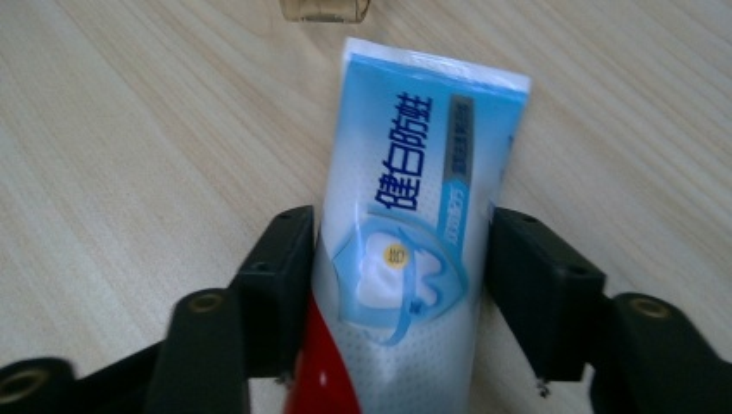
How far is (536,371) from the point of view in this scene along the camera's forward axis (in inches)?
2.90

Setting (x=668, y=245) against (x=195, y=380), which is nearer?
(x=195, y=380)

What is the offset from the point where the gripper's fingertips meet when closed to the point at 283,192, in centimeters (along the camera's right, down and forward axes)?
(-3.4, -1.1, 0.4)

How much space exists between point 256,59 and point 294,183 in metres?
0.048

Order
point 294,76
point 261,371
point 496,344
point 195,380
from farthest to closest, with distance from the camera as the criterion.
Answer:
1. point 294,76
2. point 496,344
3. point 261,371
4. point 195,380

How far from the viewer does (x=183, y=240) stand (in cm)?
11.2

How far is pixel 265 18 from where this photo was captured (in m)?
0.133

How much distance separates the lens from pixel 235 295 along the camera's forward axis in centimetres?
6.4

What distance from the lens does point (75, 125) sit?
12.2 cm

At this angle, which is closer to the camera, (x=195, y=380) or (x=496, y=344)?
(x=195, y=380)

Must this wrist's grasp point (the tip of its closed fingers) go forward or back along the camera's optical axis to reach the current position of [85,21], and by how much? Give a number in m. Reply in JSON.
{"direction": "forward", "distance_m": 0.021}

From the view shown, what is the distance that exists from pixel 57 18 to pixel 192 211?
0.301 ft

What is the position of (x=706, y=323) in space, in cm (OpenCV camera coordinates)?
(9.7, 3.3, 10.6)

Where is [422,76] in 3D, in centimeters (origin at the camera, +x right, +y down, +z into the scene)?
(1.7, -3.9, 11.4)

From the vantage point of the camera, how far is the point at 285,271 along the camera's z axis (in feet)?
0.223

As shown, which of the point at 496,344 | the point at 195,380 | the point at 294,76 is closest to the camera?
the point at 195,380

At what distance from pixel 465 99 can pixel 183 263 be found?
0.097 meters

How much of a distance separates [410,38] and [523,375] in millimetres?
113

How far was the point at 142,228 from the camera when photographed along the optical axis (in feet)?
0.371

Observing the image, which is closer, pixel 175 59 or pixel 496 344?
pixel 496 344

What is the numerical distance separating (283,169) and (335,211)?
0.041m

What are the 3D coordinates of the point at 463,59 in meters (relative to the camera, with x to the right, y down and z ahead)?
(0.034, -0.051, 0.129)

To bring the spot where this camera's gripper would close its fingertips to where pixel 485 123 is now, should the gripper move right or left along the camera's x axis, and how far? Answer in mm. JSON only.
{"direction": "right", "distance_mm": 27}

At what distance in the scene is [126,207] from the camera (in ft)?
0.377

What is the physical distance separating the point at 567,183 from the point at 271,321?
0.323 feet

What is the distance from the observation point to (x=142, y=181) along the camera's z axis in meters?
0.117

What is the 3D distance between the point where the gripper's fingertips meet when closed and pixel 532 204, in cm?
4.3
